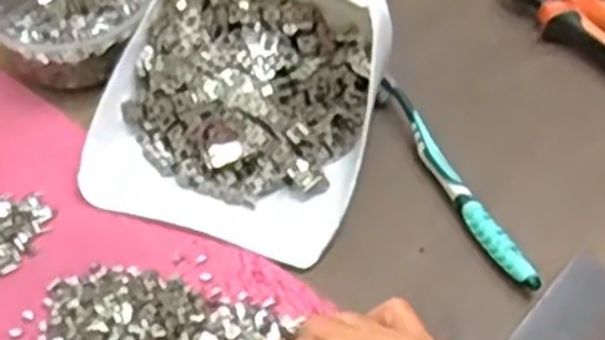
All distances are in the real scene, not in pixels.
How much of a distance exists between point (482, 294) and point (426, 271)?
33 mm

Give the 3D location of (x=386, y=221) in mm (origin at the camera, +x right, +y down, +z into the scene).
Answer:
(49, 30, 527)

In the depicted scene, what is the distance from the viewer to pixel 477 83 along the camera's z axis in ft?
1.968

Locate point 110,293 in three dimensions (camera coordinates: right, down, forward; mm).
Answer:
(-98, 63, 449)

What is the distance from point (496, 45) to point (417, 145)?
0.124 metres

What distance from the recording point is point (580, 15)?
62.6cm

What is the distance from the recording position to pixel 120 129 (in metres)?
0.527

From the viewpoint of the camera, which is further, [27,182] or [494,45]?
[494,45]

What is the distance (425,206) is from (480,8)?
0.188 meters

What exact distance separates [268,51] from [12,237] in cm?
18.4

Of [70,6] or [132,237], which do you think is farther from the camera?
[70,6]

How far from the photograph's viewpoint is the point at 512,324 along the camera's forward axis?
0.482 metres

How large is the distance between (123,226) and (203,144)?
6.7cm

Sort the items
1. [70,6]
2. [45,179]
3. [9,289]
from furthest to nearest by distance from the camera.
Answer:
[70,6] → [45,179] → [9,289]

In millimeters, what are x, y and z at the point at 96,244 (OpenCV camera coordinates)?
(-112, 41, 479)

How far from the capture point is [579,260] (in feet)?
1.636

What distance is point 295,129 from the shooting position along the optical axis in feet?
1.714

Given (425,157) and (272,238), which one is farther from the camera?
(425,157)

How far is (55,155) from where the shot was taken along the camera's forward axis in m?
0.514

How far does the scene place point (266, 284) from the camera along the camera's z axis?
1.547 feet

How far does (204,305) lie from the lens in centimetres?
45.7

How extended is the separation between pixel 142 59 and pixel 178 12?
39 millimetres

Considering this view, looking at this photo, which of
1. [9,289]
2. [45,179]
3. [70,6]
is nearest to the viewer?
[9,289]
